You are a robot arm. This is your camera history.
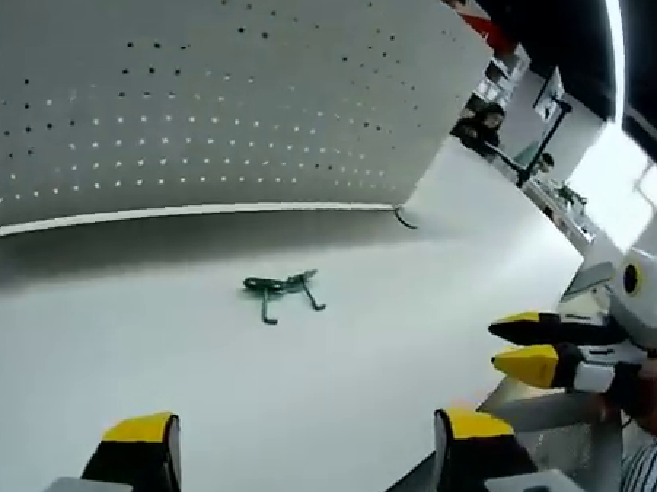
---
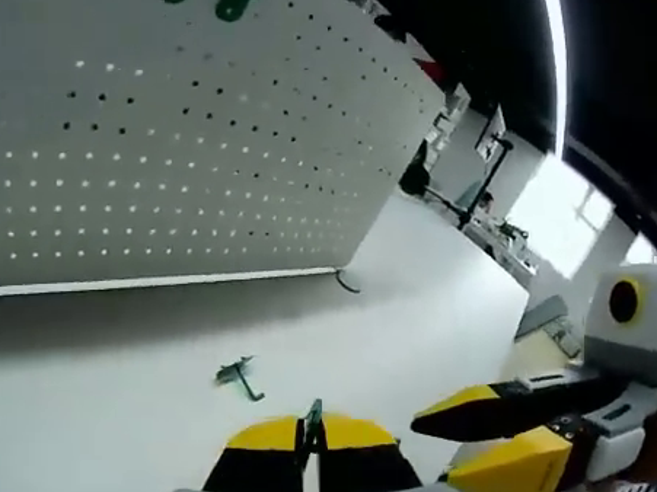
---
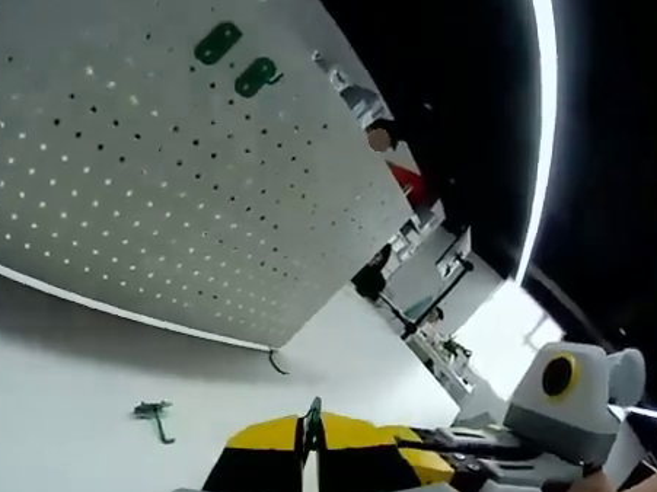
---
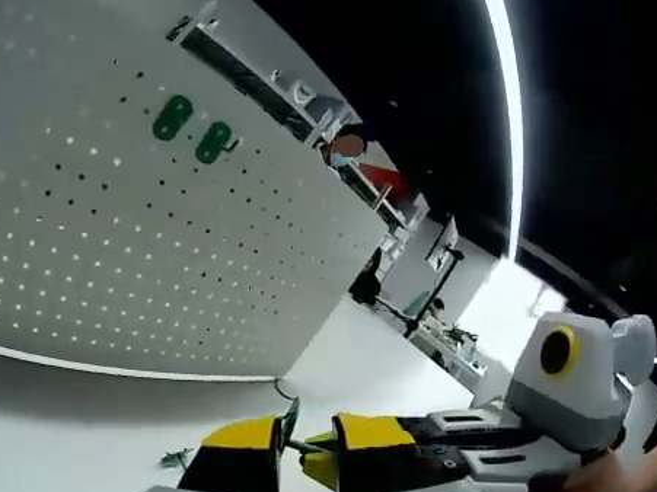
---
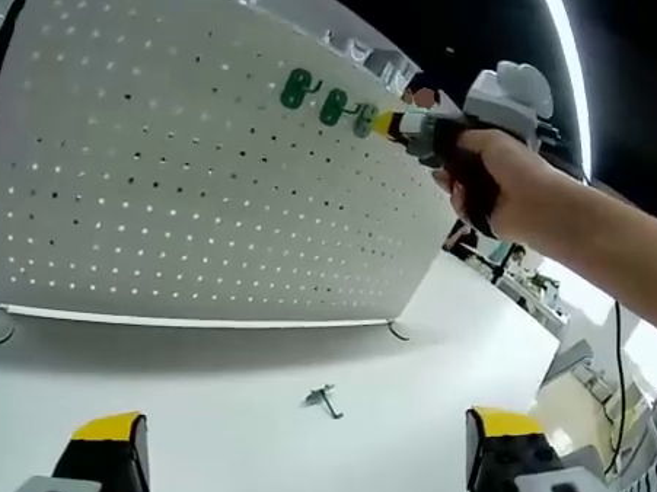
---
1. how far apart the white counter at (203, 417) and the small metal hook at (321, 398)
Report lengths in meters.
0.156 meters
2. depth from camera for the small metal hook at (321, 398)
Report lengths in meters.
0.356 meters
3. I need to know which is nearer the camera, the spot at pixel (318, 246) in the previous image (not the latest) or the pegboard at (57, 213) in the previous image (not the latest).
The pegboard at (57, 213) in the previous image (not the latest)
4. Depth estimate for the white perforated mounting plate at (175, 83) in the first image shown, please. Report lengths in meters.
0.243 meters
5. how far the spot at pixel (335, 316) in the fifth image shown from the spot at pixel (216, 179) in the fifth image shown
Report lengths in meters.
0.325 meters
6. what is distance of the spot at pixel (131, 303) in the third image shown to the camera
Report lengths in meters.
0.319 meters
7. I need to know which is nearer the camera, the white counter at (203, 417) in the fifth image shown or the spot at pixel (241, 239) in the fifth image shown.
The white counter at (203, 417) in the fifth image shown
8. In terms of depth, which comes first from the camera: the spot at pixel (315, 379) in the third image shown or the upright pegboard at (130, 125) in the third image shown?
The upright pegboard at (130, 125) in the third image shown
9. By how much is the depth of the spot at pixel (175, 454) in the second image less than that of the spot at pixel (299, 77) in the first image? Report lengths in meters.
0.128 meters
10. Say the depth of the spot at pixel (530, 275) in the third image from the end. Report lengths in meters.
4.498 meters
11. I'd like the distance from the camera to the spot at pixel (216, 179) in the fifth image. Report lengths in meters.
0.295 meters
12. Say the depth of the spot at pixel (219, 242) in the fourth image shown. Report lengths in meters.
0.340 meters
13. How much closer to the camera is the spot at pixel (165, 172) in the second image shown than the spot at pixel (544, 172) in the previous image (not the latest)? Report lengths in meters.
2.505 meters
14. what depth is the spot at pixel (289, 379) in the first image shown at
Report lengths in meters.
0.255 meters
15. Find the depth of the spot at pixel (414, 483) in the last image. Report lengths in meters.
0.274 meters
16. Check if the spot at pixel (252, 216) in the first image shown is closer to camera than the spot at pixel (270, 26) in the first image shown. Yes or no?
No
